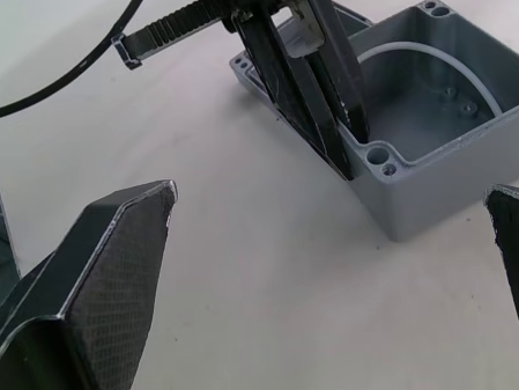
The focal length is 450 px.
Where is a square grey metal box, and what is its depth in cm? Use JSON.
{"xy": [427, 182], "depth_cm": 15.3}
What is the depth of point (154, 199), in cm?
9.2
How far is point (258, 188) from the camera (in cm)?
22.1
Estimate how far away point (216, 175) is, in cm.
23.7
